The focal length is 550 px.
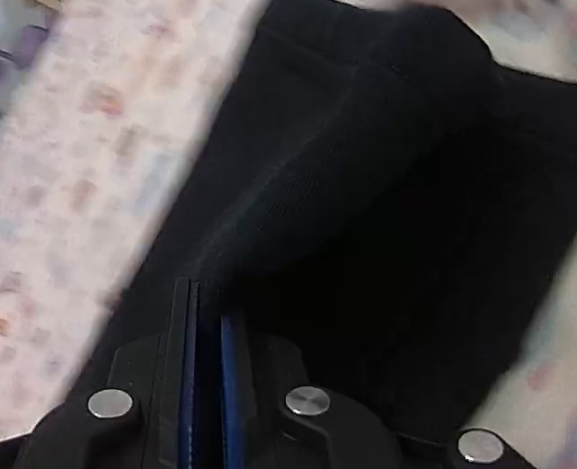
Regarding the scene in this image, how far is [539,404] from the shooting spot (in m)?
0.102

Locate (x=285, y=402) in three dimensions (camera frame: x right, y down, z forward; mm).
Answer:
(0, 26, 82)

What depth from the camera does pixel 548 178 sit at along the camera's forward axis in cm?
11.2

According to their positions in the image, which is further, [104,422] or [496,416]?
[496,416]

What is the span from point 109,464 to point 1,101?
226.2cm

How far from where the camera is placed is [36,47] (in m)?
1.922

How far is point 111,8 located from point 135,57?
370 millimetres

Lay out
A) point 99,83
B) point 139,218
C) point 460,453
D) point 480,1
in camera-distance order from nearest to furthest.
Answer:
point 460,453 → point 480,1 → point 139,218 → point 99,83

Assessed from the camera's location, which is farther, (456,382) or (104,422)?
(456,382)

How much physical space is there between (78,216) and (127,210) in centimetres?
11.3

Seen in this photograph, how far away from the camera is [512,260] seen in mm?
115

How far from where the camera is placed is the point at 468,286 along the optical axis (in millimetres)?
120

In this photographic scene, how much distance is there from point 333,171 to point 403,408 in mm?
58

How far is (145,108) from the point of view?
405 millimetres

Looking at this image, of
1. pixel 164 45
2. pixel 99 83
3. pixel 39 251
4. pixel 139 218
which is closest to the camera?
pixel 139 218

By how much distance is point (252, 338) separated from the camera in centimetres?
10.4

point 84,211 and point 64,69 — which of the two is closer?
point 84,211

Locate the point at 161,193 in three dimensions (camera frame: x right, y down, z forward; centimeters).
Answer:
(-7.4, -2.3, 31.7)

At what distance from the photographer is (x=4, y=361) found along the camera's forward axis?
19.16 inches

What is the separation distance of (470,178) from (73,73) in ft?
2.631

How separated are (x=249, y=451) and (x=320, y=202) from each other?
52 mm

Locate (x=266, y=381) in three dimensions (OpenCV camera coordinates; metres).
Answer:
(-0.003, 0.025, 0.092)

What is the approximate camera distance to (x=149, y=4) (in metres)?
0.482
